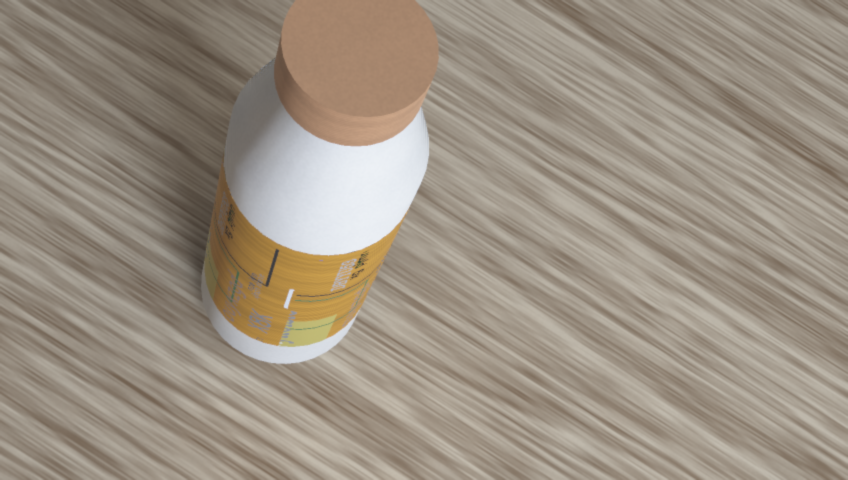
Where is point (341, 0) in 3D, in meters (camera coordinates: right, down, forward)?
(-0.016, -0.045, 0.289)

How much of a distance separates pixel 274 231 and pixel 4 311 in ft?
0.345

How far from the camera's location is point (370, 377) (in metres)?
0.405

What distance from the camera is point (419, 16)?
291mm

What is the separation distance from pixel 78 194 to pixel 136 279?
29 millimetres

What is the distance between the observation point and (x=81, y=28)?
42.6cm

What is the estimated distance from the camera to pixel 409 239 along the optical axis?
1.385 ft

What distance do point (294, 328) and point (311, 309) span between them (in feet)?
0.048

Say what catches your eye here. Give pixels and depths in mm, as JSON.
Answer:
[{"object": "bottle", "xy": [318, 175], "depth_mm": 303}]

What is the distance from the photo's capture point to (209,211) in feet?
1.357

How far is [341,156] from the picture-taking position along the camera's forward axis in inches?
11.75

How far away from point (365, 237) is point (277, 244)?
19mm

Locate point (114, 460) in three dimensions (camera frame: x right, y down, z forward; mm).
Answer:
(-78, 55, 384)

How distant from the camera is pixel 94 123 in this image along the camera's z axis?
0.416 meters

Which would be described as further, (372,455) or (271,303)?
(372,455)

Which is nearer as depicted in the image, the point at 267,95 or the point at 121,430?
the point at 267,95

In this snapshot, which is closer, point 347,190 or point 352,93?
point 352,93

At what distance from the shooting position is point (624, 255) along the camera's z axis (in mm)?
433
